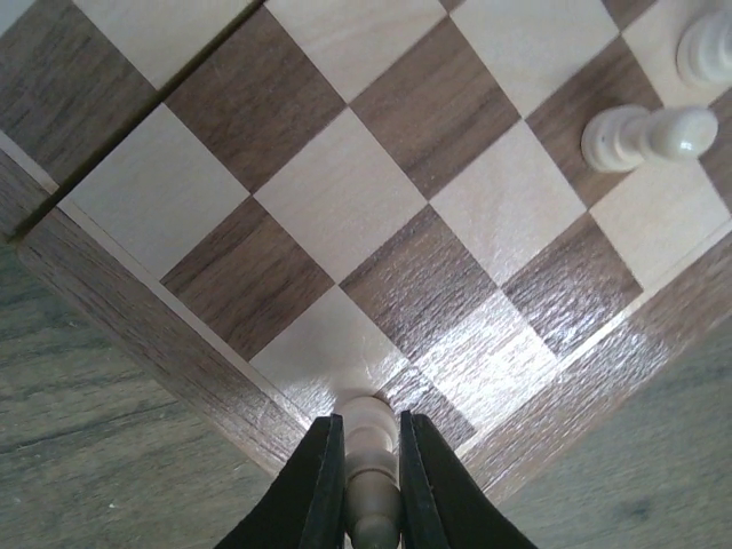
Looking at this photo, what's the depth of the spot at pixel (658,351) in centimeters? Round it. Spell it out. Thirteen centimetres
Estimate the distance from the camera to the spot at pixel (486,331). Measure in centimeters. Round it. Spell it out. Twelve centimetres
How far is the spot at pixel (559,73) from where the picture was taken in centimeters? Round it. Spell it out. Eleven centimetres
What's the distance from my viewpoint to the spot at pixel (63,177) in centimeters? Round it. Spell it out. Ten centimetres
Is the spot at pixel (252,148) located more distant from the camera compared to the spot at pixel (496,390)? No
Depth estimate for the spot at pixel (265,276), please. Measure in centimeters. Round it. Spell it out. Eleven centimetres
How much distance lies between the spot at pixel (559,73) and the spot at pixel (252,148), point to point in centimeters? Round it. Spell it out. Eight centimetres
